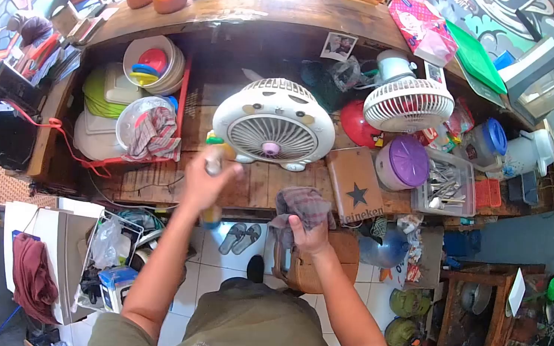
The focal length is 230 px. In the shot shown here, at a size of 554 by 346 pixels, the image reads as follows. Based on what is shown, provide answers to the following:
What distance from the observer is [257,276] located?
136.8 cm

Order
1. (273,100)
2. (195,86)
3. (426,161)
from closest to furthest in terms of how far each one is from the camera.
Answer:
(273,100) < (426,161) < (195,86)

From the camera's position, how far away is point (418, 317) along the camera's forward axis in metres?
1.185

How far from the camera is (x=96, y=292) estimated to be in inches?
20.49

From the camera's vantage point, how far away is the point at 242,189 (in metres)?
0.599

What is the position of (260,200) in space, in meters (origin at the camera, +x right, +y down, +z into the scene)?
(-0.043, 0.071, 0.592)

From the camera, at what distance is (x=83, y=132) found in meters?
0.438

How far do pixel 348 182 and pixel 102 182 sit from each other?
2.387 feet

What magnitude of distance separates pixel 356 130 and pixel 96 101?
29.32 inches

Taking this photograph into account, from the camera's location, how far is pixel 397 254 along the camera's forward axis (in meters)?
1.111

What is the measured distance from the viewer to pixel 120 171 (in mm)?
560

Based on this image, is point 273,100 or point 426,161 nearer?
point 273,100

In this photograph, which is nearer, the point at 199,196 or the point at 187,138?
the point at 199,196

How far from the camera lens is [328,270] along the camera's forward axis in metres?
0.419

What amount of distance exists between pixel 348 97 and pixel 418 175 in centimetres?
31.1

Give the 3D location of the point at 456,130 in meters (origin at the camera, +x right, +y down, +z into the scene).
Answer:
(0.623, -0.167, 0.607)

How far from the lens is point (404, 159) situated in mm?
539

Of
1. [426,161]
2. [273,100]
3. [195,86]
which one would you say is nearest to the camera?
[273,100]

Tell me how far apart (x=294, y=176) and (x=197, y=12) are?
1.556ft

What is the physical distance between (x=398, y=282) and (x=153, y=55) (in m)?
1.720

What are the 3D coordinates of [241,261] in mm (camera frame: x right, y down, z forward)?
(-229, 573, 1404)

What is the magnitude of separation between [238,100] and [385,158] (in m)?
0.406

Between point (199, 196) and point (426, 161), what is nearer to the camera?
point (199, 196)
